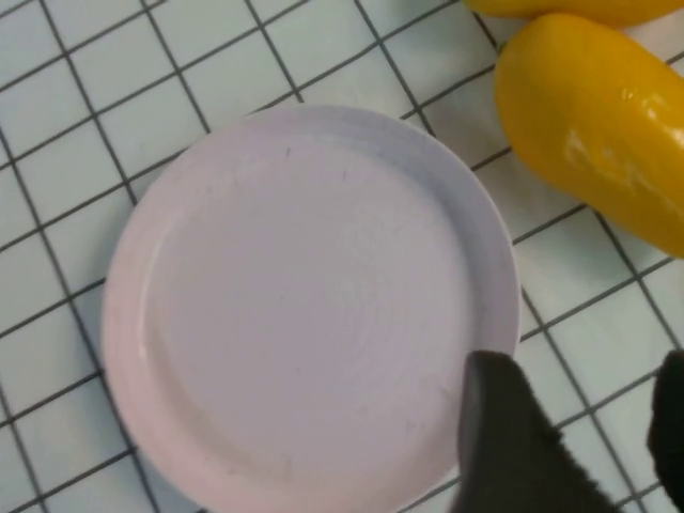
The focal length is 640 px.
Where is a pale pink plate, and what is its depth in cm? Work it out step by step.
Position in the image: (300, 300)
Edge pixels: (103, 309), (517, 309)
Size in pixels = 517 - 103 = 414 px
Physical size ≈ 19.2 cm
Depth = focal length · physical size / size in pixels = 640 · 19.2 / 414 = 29.7 cm
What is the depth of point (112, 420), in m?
0.318
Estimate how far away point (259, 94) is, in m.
0.340
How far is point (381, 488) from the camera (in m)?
0.289
